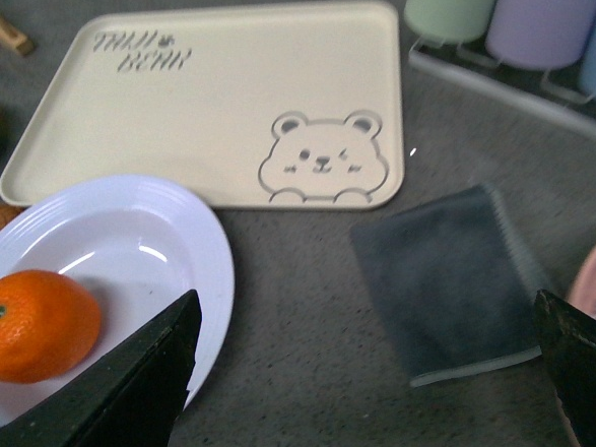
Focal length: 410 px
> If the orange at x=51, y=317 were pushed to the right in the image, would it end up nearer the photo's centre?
Yes.
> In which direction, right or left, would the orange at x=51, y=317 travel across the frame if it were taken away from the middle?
Left.
